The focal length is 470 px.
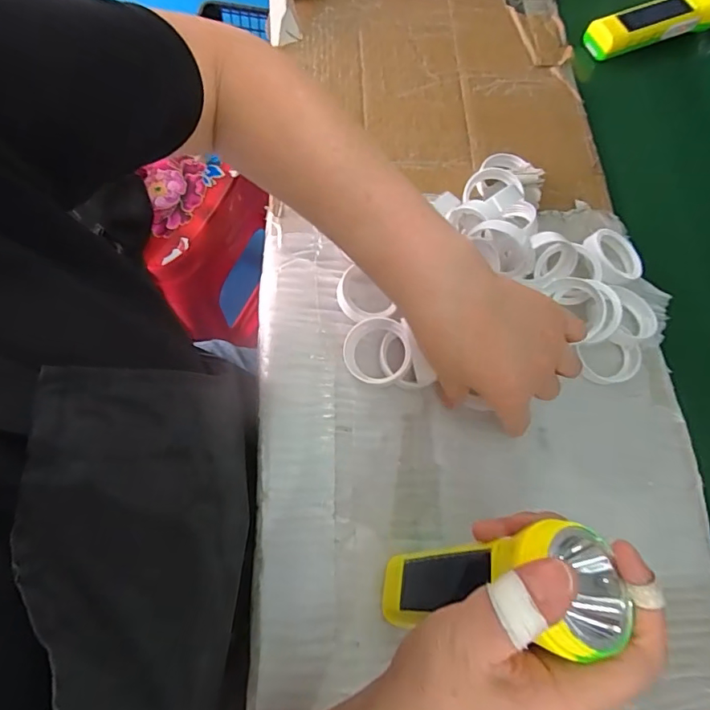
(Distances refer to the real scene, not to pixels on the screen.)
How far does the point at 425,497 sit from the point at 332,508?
71mm

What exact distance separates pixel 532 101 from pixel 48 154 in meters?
0.46

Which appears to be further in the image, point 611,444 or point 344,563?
point 611,444

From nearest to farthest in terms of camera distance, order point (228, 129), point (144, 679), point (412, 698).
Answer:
point (144, 679) < point (412, 698) < point (228, 129)

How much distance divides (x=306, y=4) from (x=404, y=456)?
1.581 feet

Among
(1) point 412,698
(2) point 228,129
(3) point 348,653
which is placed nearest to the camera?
(1) point 412,698

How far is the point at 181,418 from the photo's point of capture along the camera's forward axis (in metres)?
0.24

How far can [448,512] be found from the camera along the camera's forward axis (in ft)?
1.22

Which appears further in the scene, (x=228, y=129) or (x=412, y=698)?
(x=228, y=129)

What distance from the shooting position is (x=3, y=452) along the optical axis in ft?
0.54

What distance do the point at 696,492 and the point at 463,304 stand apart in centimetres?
26.1

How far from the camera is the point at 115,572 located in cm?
19.4

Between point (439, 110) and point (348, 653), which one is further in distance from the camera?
point (439, 110)

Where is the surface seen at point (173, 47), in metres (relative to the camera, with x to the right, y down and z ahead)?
(-0.097, -0.164, 0.227)

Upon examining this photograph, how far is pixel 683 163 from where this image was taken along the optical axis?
0.59 metres

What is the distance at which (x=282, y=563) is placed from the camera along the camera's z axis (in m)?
0.35

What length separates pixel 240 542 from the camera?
293mm

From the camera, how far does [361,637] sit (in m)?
0.34

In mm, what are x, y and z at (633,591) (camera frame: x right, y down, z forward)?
(118, 98, 218)

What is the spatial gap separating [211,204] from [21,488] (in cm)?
57.4

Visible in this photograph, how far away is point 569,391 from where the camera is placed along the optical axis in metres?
0.40

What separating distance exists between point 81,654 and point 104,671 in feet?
0.04

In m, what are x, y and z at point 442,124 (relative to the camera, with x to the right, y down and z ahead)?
(0.089, -0.238, 0.457)
